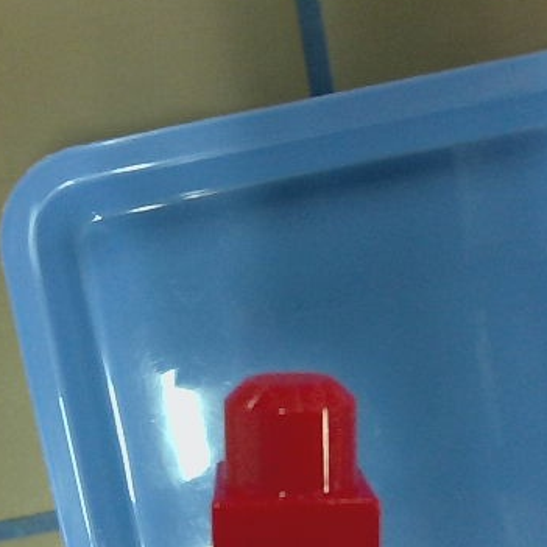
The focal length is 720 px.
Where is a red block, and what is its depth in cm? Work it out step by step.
Position in the image: (296, 515)
Edge pixels: (214, 538), (379, 538)
Apparent size = 379 - 214 = 165 px
Real size ≈ 3.1 cm
Distance = focal length · real size / apparent size = 720 · 3.1 / 165 = 13.5 cm
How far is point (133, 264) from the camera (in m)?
0.316
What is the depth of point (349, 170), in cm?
31.1
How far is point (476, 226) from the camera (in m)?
0.315
